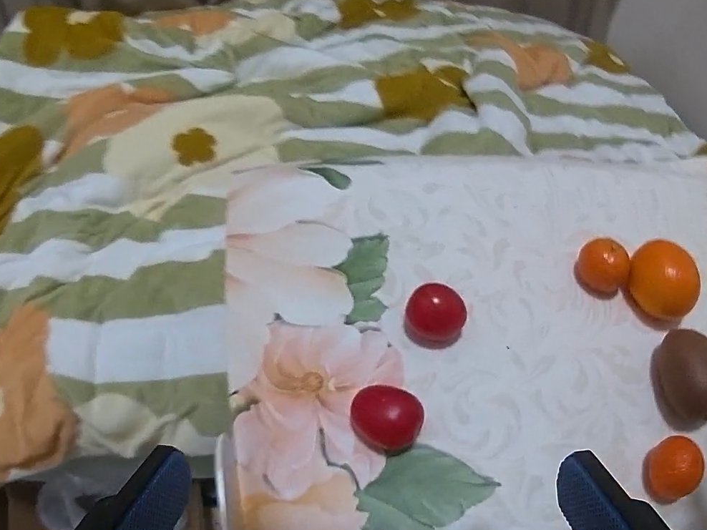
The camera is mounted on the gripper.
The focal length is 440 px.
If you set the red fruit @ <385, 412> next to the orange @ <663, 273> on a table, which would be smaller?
the red fruit
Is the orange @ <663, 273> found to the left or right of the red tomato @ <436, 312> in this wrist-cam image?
right
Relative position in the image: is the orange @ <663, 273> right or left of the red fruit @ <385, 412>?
right
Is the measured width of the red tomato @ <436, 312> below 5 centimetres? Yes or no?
yes
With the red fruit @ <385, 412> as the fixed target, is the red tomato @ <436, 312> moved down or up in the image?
down
